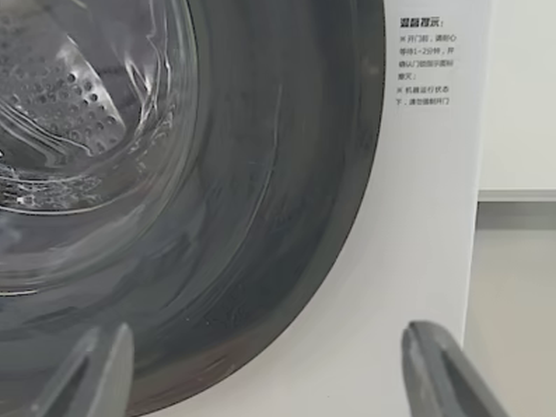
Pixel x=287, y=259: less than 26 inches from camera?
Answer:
yes
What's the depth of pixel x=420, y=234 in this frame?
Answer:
The distance from the camera to pixel x=420, y=234 is 17.0 inches.
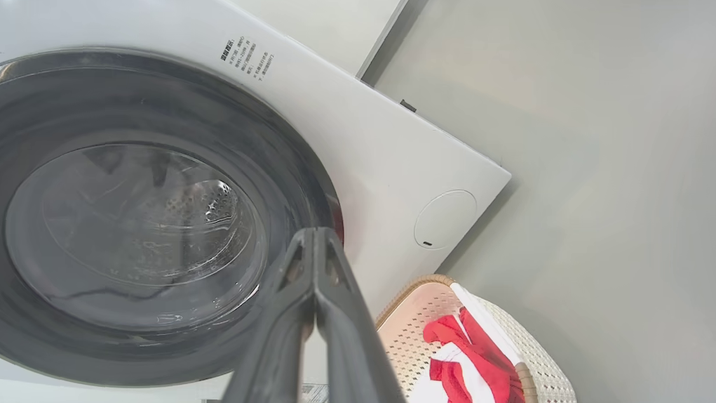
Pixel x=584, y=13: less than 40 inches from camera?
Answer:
yes
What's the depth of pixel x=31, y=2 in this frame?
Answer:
The distance from the camera to pixel x=31, y=2 is 11.1 inches.
